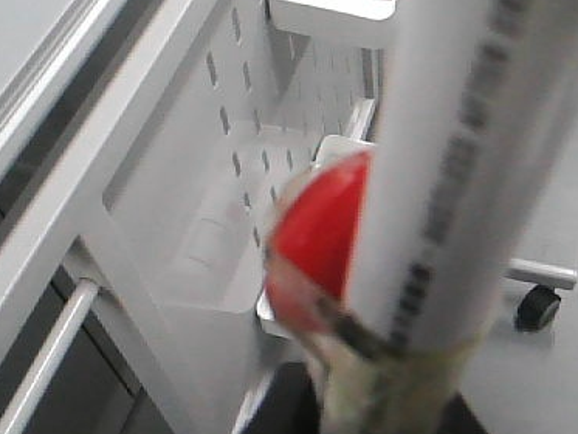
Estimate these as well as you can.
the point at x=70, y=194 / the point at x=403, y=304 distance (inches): 11
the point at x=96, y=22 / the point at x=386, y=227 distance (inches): 11
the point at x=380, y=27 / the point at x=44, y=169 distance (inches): 10
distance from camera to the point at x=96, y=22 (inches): 12
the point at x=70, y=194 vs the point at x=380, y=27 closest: point at x=70, y=194
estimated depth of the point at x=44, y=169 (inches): 12
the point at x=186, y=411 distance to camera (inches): 19
